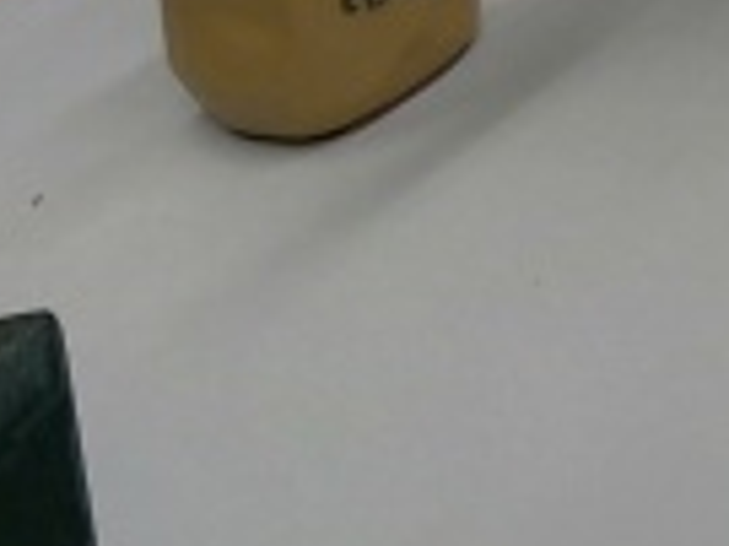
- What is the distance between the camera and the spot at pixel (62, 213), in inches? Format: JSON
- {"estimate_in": 12.3}
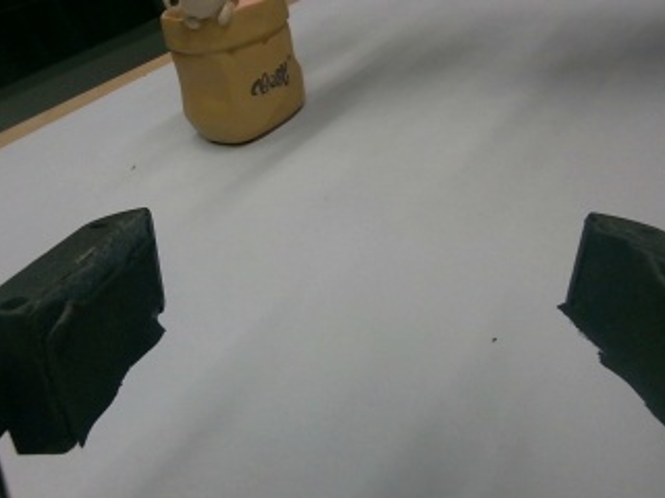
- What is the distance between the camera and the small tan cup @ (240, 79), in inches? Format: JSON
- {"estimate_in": 10.6}
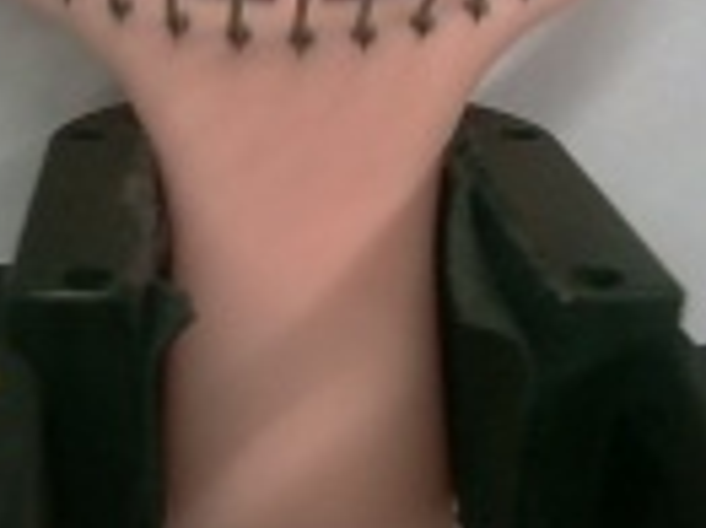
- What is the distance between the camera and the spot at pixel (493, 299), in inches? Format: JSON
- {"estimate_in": 3.5}
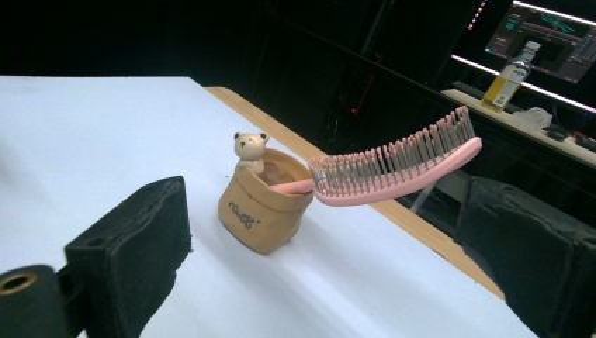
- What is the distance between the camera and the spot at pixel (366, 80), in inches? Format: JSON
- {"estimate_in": 75.9}
